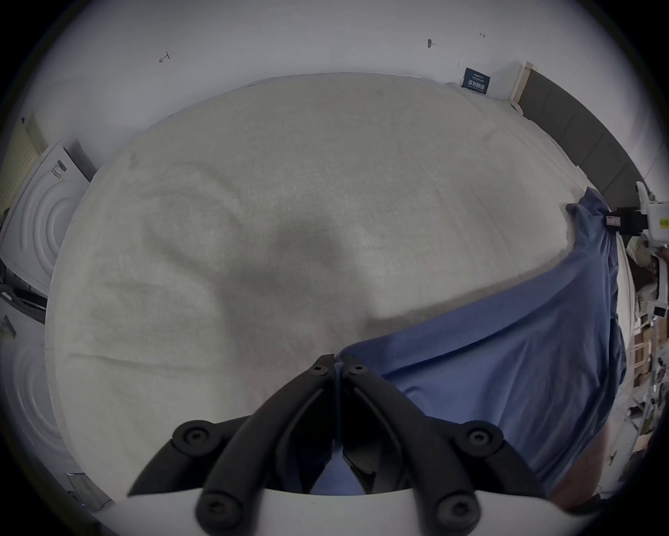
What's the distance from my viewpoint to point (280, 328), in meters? 0.134 m
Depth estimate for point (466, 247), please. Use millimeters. 161 mm
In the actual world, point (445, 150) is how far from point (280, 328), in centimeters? 30.5 cm
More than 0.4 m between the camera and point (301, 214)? nope
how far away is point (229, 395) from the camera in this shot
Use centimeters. 11.4 cm
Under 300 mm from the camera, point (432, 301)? yep
